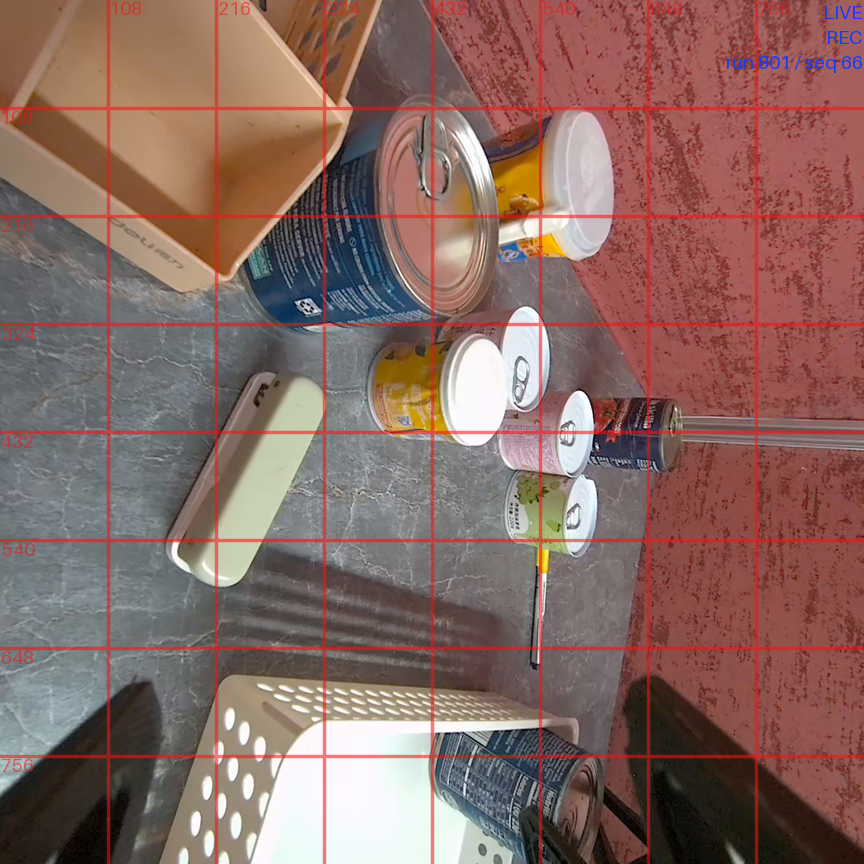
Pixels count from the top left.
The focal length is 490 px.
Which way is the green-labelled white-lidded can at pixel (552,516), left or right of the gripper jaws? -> Right
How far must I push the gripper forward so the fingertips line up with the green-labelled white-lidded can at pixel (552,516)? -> Approximately 30.4 centimetres
